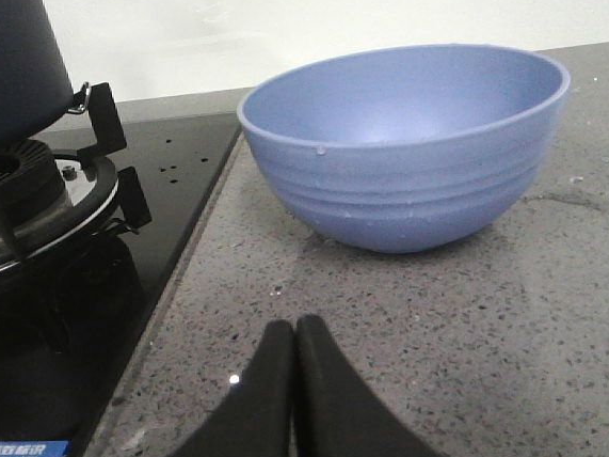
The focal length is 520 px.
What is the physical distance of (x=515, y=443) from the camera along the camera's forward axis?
163 mm

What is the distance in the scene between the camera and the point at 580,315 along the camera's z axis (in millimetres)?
205

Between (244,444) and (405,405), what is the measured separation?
12.3 centimetres

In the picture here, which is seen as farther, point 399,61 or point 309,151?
point 399,61

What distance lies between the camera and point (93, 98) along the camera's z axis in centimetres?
36.3

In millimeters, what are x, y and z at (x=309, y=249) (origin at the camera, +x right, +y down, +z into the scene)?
(3, 11, 271)

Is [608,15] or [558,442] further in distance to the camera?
[608,15]

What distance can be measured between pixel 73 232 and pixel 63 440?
0.151 meters

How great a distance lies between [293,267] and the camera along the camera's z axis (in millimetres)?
259

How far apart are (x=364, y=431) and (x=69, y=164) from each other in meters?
0.374

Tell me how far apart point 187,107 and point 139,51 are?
3.53 inches

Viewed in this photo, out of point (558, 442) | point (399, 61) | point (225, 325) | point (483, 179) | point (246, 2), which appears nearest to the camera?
point (558, 442)

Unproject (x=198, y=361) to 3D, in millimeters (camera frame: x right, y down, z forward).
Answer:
(-42, 53, 210)

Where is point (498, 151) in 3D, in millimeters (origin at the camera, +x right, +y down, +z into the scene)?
(70, -28, 190)

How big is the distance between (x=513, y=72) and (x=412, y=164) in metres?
0.114

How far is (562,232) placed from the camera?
254 millimetres

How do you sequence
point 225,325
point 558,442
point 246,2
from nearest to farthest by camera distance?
1. point 558,442
2. point 225,325
3. point 246,2

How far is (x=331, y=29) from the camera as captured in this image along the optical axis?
1.776 ft

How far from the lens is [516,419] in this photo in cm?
17.0

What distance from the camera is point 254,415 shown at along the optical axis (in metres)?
0.076

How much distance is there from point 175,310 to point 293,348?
0.510ft

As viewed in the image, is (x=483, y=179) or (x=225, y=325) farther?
(x=225, y=325)

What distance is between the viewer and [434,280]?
0.773ft
